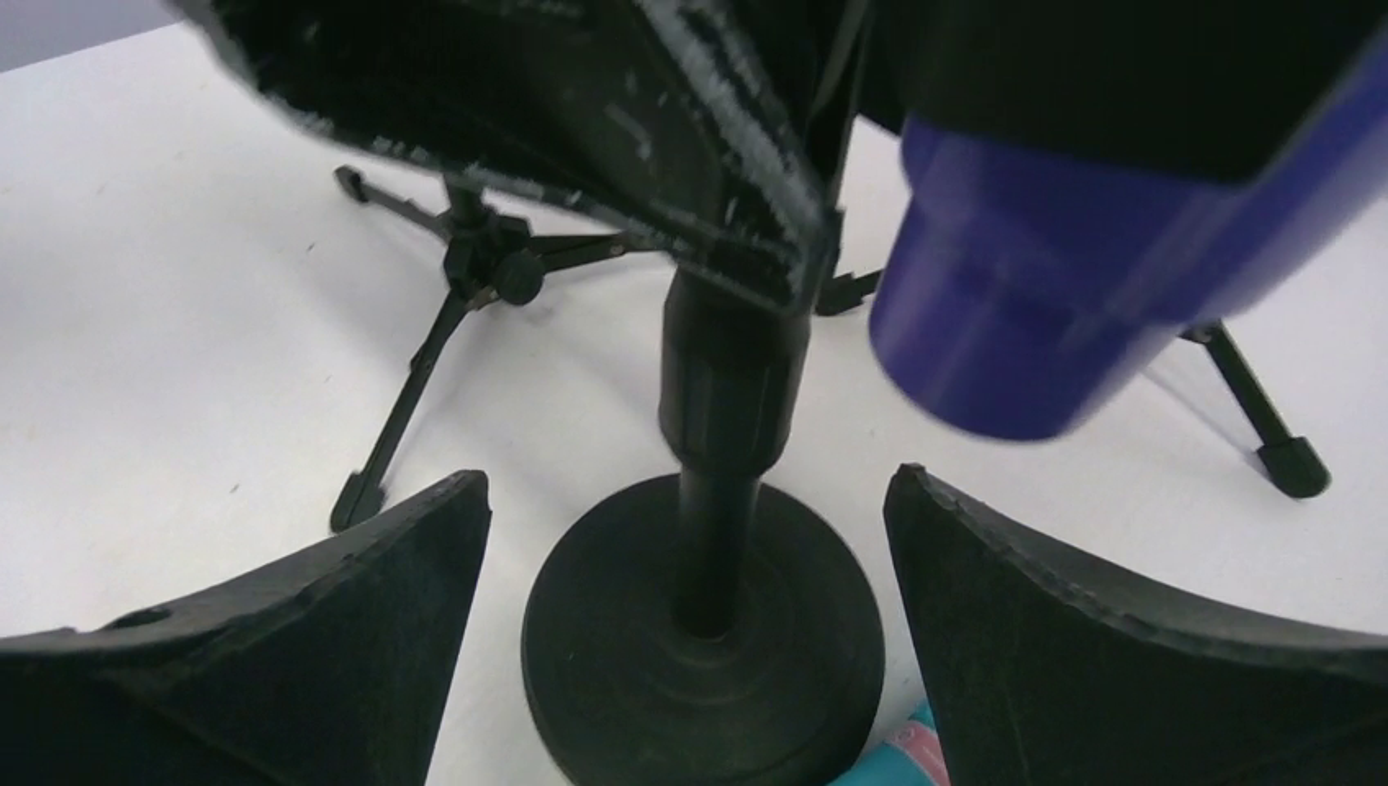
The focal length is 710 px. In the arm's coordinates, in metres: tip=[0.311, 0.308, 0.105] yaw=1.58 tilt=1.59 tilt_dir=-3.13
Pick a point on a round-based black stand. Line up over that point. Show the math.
Round-based black stand: pixel (666, 704)
Spot straight below the gripper: (689, 523)
Error right in the image: about -0.006 m
Error up in the image: about -0.021 m
Image right, in the arm's axes = (cos(yaw), sin(yaw)) = (cos(1.58), sin(1.58)) = (-0.009, 1.000)
Image up, in the arm's axes = (-sin(yaw), cos(yaw)) = (-1.000, -0.009)
Move = error right * image right + error up * image up = -0.006 * (-0.009, 1.000) + (-0.021) * (-1.000, -0.009) = (0.021, -0.006) m
Goal = tip + move = (0.311, 0.308) + (0.021, -0.006) = (0.332, 0.302) m
Length of the move = sqrt(0.021^2 + (-0.006)^2) = 0.022 m
Lined up already (within 0.02 m)? 0.022 >= 0.02, so no
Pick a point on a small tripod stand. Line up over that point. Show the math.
Small tripod stand: pixel (498, 261)
Spot straight below the gripper: (689, 523)
Error right in the image: about -0.076 m
Error up in the image: about 0.140 m
Image right, in the arm's axes = (cos(yaw), sin(yaw)) = (cos(1.58), sin(1.58)) = (-0.009, 1.000)
Image up, in the arm's axes = (-sin(yaw), cos(yaw)) = (-1.000, -0.009)
Move = error right * image right + error up * image up = -0.076 * (-0.009, 1.000) + 0.140 * (-1.000, -0.009) = (-0.139, -0.077) m
Goal = tip + move = (0.311, 0.308) + (-0.139, -0.077) = (0.172, 0.231) m
Length of the move = sqrt((-0.139)^2 + (-0.077)^2) = 0.159 m
Lined up already (within 0.02 m)? 0.159 >= 0.02, so no
